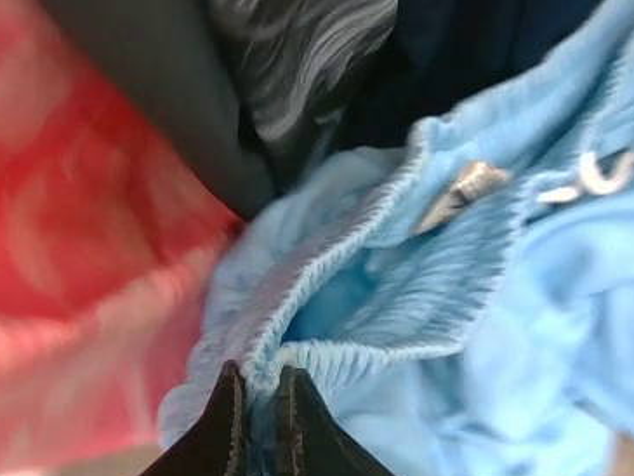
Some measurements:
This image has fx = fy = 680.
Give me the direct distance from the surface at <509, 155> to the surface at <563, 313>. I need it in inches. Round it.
3 inches.

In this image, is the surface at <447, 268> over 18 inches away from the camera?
No.

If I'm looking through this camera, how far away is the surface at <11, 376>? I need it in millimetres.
110 millimetres.

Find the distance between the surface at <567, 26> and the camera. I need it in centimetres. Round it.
25 centimetres.

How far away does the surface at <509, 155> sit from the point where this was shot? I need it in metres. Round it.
0.25 metres.

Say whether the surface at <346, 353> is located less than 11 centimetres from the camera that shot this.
No.

